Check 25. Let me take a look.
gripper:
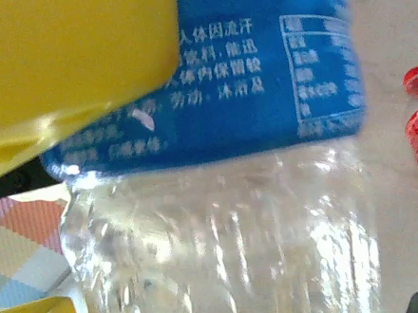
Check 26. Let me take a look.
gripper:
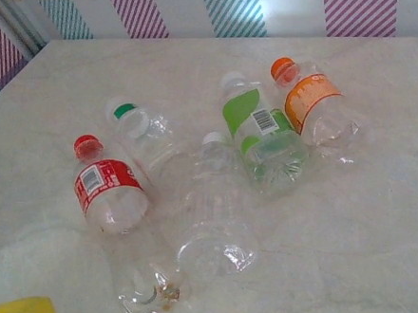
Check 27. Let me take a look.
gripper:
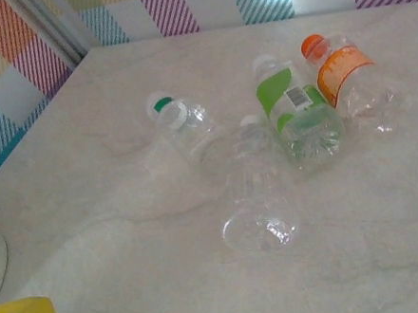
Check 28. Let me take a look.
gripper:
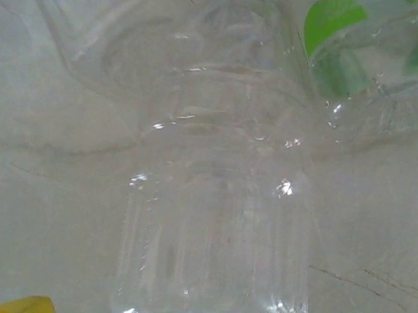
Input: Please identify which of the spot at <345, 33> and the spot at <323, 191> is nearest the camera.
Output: spot at <345, 33>
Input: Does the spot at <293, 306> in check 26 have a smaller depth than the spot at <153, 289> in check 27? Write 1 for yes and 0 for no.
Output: 1
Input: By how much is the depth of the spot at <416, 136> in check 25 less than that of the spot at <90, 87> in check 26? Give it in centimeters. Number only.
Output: 29.3
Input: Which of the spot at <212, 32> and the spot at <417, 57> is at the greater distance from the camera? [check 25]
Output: spot at <417, 57>
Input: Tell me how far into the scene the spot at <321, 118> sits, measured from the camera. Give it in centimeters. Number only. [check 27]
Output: 33.8
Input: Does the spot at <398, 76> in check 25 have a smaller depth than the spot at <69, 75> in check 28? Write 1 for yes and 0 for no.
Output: 0
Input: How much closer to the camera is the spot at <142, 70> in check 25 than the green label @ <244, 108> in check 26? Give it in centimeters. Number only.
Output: 32.8
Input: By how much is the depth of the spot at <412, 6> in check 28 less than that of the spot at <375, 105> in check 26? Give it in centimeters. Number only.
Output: 29.1
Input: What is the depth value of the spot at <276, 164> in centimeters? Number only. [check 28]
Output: 16.8
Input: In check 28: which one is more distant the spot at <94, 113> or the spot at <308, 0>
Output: spot at <94, 113>
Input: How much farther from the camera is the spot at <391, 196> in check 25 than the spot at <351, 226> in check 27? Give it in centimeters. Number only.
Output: 4.8
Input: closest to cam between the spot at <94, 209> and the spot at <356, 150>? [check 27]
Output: spot at <356, 150>
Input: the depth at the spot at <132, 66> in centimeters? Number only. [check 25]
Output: 4.3
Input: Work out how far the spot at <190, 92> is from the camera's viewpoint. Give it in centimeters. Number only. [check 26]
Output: 51.6
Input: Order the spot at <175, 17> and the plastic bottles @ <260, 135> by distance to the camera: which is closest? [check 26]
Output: plastic bottles @ <260, 135>
